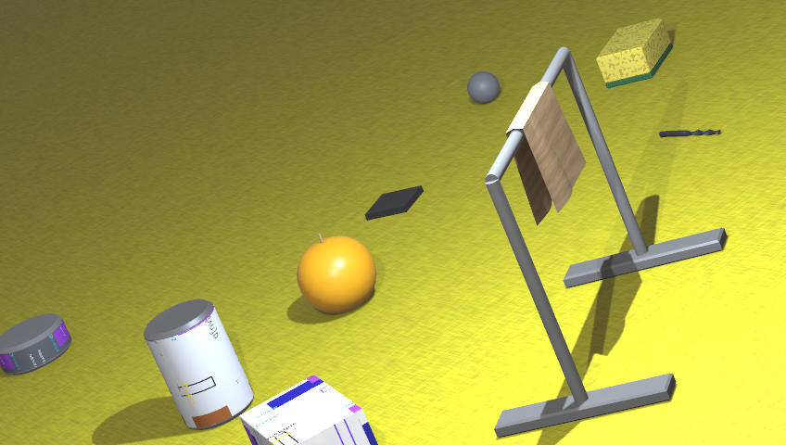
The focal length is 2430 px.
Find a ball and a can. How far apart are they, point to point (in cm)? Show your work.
Ball: at (483, 87), depth ≈ 294.6 cm
Can: at (198, 364), depth ≈ 234.2 cm
Offset in the image plane ≈ 42.3 cm
Depth offset = 294.6 - 234.2 = 60.4 cm
Total distance = sqrt(offset in the image plane^2 + depth offset^2) = sqrt(42.3^2 + 60.4^2) = 73.7 cm
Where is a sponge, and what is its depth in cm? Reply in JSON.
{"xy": [634, 53], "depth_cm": 280.8}
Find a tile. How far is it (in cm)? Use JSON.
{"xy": [394, 202], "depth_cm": 274.5}
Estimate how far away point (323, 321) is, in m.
2.516
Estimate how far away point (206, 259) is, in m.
2.847
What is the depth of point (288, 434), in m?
2.118
